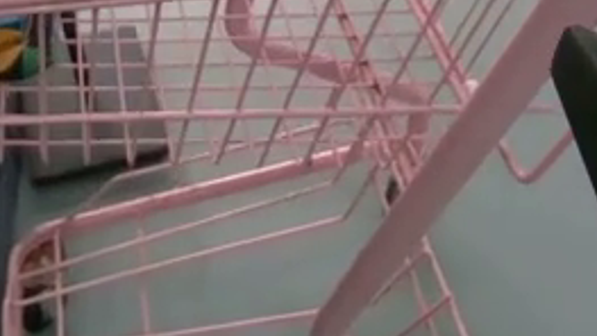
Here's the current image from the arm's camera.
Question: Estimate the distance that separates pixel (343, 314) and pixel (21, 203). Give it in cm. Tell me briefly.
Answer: The straight-line distance between pixel (343, 314) and pixel (21, 203) is 63.8 cm.

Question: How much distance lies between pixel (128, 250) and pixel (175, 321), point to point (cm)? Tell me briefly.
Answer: Pixel (128, 250) and pixel (175, 321) are 11.7 cm apart.

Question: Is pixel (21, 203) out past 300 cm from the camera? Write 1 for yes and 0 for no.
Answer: 0

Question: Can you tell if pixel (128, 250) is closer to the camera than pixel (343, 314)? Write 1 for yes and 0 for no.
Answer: 0

